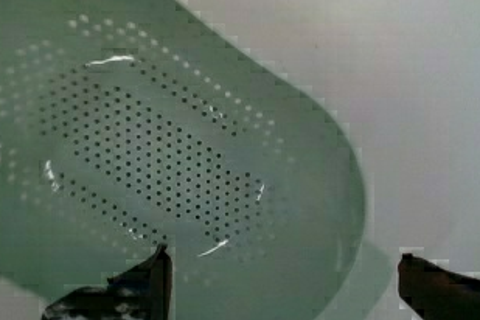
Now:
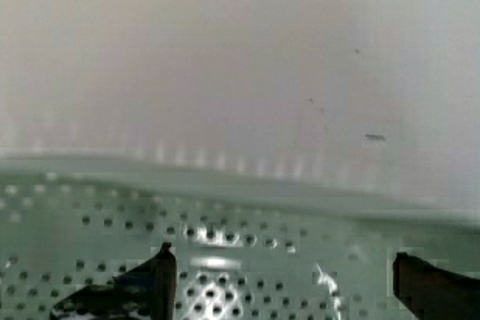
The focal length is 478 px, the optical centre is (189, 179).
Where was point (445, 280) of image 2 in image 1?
on the gripper
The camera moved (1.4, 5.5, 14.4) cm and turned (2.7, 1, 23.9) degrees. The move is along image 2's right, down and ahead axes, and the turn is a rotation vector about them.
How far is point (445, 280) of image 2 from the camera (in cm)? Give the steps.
In image 1: it moves with the camera, so can't triangulate
Depth ≈ 14.2 cm
